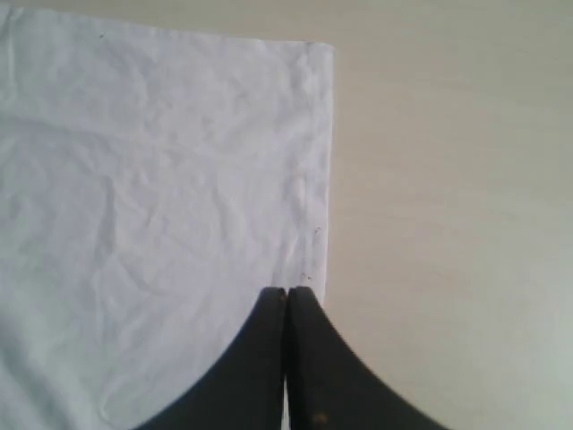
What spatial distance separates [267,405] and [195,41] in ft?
1.30

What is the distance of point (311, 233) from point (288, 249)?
0.02m

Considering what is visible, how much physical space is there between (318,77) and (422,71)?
0.337 ft

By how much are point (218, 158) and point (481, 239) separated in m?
0.24

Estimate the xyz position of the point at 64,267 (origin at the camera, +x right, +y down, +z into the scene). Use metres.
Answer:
(-0.175, 0.054, 0.352)

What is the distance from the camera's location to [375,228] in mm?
386

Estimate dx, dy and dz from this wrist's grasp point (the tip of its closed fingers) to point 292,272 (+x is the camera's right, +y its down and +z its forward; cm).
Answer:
(0.7, 3.0, 24.9)

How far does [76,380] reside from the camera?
33.5cm

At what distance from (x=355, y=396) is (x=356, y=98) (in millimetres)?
372

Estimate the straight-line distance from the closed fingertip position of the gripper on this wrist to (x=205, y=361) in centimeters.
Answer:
25.4

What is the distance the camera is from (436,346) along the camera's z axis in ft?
1.21

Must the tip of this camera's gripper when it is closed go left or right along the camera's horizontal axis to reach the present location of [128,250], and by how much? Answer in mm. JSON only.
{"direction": "left", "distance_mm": 127}

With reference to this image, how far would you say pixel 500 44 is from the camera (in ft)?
1.46

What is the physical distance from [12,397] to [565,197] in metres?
0.49

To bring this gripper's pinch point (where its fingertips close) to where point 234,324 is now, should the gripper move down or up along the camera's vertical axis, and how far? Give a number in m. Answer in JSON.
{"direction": "down", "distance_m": 0.069}

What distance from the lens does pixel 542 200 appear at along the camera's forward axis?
16.15 inches

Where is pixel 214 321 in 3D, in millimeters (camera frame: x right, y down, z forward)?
(-57, 98, 355)

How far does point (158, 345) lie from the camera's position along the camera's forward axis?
34.7cm

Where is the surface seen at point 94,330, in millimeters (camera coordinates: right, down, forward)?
(-148, 101, 345)

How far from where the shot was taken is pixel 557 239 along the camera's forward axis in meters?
0.40

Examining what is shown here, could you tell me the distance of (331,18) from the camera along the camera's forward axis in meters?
0.43

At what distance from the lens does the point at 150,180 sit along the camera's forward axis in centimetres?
37.5
